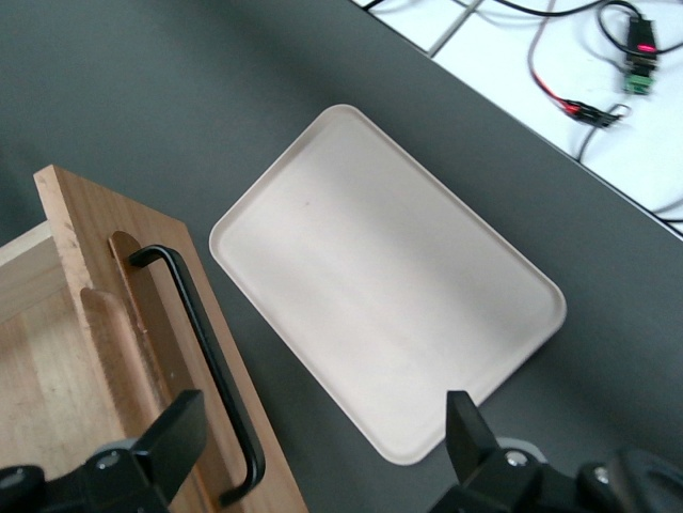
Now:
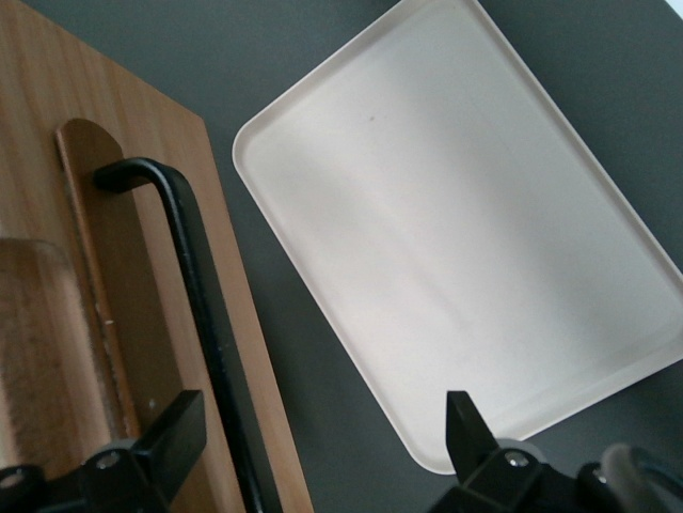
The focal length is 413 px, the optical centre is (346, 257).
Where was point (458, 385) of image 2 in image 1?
[406, 388]
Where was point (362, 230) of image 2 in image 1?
[313, 284]
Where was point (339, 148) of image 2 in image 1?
[287, 228]
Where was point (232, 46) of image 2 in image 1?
[200, 171]
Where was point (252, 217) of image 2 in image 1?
[230, 291]
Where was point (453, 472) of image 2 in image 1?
[416, 462]
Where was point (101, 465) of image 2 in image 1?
on the gripper
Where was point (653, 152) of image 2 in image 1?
[501, 191]
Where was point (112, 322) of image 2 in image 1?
[147, 331]
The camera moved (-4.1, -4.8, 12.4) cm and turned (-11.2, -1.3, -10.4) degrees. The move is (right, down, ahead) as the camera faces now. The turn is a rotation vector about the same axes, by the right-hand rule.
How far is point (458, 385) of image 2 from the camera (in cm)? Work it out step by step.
Match in image 1: (406, 388)
Lens distortion: small
Without the rotation = (406, 388) rotated by (11.2, 1.3, 10.4) degrees = (396, 313)
Disparity in y = 313 − 385 = -72 px
Pixels from centre = 313 − 257 = 56 px
Depth = (focal length × move down − pixels from centre × move ahead) / disparity = (413 × (-4.8) − 56 × 12.4) / (-72) = (-1982.4 − 694.4) / (-72) = -2676.8 / (-72) = 37.2 cm
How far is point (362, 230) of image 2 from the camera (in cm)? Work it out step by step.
Match in image 1: (313, 284)
Lens distortion: small
Without the rotation = (313, 284) rotated by (11.2, 1.3, 10.4) degrees = (325, 198)
Disparity in x = 325 − 362 = -37 px
Pixels from centre = 325 − 346 = -21 px
Depth = (focal length × move right − pixels from centre × move ahead) / disparity = (413 × (-4.1) − (-21) × 12.4) / (-37) = (-1693.3 − (-260.4)) / (-37) = -1432.9 / (-37) = 38.7 cm
